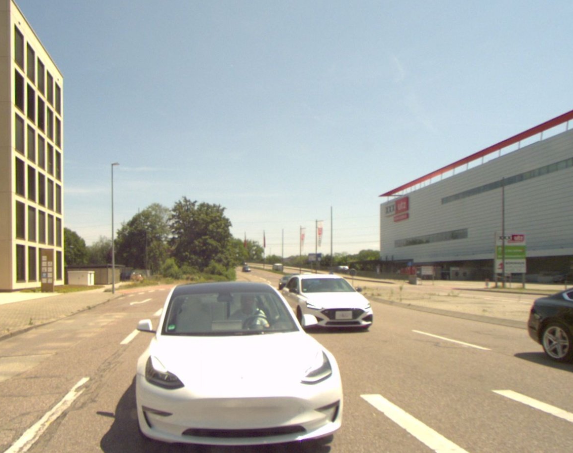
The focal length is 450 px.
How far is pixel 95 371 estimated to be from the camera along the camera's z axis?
7240mm

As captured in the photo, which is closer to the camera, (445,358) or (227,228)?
(445,358)

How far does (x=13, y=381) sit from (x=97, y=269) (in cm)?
5389

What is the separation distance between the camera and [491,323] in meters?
14.3

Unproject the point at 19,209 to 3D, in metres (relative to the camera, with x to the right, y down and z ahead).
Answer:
(-21.71, -1.56, 33.06)

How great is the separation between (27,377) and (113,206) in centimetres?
2825

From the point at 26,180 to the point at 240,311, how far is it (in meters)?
36.0

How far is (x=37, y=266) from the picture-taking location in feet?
119

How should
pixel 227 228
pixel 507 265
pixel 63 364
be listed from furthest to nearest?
pixel 227 228 → pixel 507 265 → pixel 63 364

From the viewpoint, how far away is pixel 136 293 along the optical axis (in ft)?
114

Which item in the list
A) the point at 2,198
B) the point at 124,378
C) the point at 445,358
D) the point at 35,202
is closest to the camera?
the point at 124,378

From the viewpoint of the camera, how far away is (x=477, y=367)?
8224 millimetres

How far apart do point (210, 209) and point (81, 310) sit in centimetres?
6064

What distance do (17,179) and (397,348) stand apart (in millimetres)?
33219

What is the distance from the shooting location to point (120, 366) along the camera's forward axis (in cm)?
762

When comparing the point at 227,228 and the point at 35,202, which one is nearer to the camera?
the point at 35,202

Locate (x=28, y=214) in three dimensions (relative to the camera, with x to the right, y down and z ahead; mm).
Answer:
(-21814, -1200, 34425)

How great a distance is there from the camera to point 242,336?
226 inches

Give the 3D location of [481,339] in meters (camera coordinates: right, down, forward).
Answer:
(4.43, 2.76, 11.80)

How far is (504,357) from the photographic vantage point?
9.17 metres

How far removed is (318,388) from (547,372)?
18.5ft

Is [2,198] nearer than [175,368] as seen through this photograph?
No

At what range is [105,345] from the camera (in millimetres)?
10183
